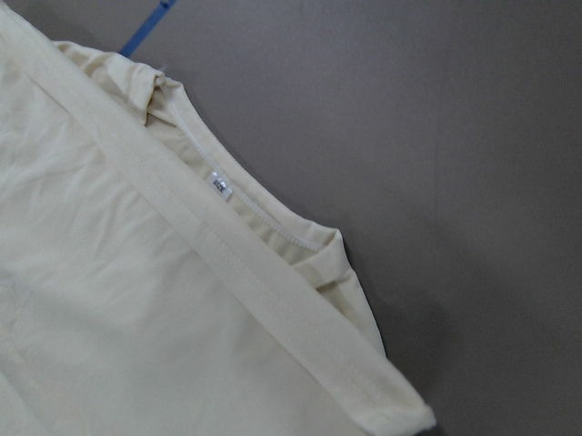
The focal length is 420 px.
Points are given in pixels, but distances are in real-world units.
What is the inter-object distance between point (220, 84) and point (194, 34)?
0.147ft

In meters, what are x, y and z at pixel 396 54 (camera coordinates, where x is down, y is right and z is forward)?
(-0.095, 0.061, 0.247)

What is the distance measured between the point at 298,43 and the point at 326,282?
0.152 meters

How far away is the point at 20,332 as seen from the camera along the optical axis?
0.285 meters

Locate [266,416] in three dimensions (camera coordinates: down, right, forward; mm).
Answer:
(111, -14, 234)

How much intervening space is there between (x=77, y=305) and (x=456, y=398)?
240 mm

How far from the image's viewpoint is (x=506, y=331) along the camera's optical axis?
0.214 meters

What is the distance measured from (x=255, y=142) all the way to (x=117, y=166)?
0.100 meters

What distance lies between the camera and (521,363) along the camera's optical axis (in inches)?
8.28

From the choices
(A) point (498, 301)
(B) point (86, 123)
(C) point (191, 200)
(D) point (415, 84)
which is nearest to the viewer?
(A) point (498, 301)

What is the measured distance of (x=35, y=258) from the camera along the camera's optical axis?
12.08 inches

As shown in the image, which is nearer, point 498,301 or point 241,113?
point 498,301

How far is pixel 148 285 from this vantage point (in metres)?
0.270

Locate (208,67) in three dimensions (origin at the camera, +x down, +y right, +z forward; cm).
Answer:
(-10.2, -5.7, 28.6)

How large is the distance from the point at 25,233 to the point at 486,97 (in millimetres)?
328

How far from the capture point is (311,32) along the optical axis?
10.44 inches

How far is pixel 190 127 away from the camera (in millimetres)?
283

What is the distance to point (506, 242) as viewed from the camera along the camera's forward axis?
8.60 inches

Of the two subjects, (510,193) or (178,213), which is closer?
(510,193)

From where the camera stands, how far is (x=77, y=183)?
0.998ft

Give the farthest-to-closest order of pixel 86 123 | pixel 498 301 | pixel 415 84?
pixel 86 123 > pixel 415 84 > pixel 498 301

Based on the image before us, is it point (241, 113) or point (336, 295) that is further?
point (241, 113)

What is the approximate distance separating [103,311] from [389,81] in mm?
230
